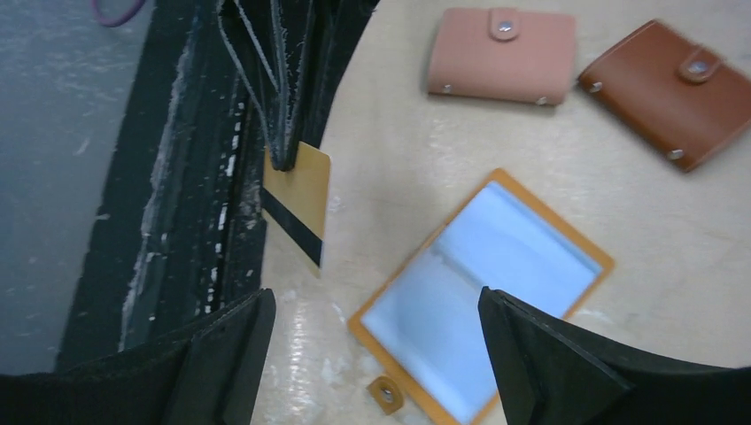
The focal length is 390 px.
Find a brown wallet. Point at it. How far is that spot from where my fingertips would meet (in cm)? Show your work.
Where the fingertips would meet: pixel (376, 311), depth ~ 14.6 cm
Brown wallet: pixel (661, 80), depth ~ 27.5 cm
Ahead = object depth - fingertip depth = 27.5 - 14.6 = 12.9 cm
Right of the fingertips ~ 20.4 cm
Down from the fingertips ~ -13.5 cm
Straight-line distance = sqrt(ahead**2 + right**2 + down**2) = sqrt(12.9**2 + 20.4**2 + (-13.5)**2) = 27.7 cm
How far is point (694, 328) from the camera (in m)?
0.24
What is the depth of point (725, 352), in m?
0.24
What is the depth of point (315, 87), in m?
0.17
